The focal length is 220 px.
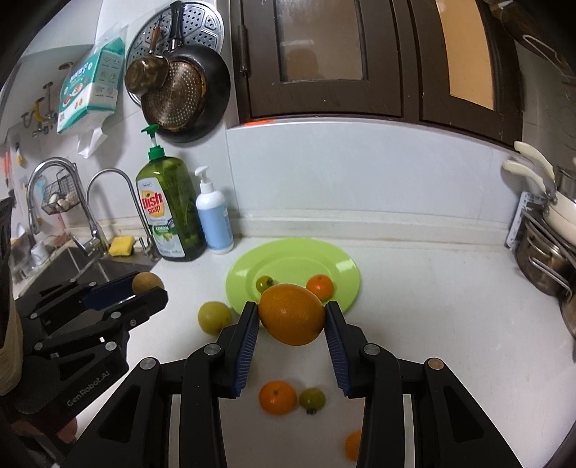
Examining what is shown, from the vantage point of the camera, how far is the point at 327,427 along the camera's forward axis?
0.177m

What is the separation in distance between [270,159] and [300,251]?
19.6 cm

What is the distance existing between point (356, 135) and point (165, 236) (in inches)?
16.94

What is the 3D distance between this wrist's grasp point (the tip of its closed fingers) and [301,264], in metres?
0.280

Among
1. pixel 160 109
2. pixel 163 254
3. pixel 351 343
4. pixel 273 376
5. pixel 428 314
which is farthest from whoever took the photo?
pixel 163 254

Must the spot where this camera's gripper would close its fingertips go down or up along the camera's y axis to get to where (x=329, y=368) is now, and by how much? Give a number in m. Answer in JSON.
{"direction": "down", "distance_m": 0.112}

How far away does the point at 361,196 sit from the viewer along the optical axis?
1.430 ft

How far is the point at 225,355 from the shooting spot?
0.247 ft

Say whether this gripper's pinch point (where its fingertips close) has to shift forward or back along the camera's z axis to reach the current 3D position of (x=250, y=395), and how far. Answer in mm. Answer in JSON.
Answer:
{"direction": "forward", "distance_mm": 86}

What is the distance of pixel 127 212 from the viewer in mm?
558

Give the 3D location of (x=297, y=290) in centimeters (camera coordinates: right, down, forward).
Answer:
(0.3, 2.2, 11.3)

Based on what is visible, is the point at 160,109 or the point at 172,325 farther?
the point at 160,109

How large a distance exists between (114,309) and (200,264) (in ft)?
1.141

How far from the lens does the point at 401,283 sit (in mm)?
351

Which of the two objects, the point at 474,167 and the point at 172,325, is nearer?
the point at 172,325

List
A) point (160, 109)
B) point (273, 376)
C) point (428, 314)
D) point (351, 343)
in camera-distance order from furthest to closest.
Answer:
point (160, 109), point (428, 314), point (273, 376), point (351, 343)

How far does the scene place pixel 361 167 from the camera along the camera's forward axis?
0.402 meters

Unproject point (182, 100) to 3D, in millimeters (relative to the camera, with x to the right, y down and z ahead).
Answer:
(-211, -286, 323)

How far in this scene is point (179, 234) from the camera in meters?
0.407

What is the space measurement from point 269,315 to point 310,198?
0.379m

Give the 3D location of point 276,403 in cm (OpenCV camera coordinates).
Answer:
(-1.5, 15.5, 18.2)

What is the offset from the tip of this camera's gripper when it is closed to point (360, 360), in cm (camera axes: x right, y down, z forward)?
(2.5, 0.6, -5.6)

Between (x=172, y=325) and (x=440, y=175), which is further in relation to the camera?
(x=440, y=175)

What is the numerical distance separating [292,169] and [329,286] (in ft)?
0.807

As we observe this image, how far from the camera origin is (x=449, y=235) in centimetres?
42.5

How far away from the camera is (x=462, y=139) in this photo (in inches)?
12.40

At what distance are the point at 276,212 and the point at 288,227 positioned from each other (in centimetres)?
4.3
